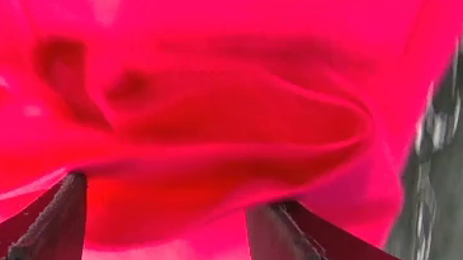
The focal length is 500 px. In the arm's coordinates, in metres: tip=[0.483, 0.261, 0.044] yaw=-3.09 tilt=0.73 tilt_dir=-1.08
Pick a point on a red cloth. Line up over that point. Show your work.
Red cloth: at (203, 10)
Going straight down, the gripper lands at: (164, 185)
Gap right in the image ≈ 0.009 m
Gap up in the image ≈ 0.051 m
Image right, in the arm's axes = (cos(yaw), sin(yaw)) = (cos(-3.09), sin(-3.09)) = (-0.999, -0.052)
Image up, in the arm's axes = (-sin(yaw), cos(yaw)) = (0.052, -0.999)
Move = gap right × image right + gap up × image up = 0.009 × (-0.999, -0.052) + 0.051 × (0.052, -0.999) = (-0.006, -0.051) m
Goal = tip + move = (0.483, 0.261) + (-0.006, -0.051) = (0.477, 0.210) m
Length of the move = √((-0.006)² + (-0.051)²) = 0.051 m
Lined up already (within 0.02 m)? 0.051 ≥ 0.02, so no
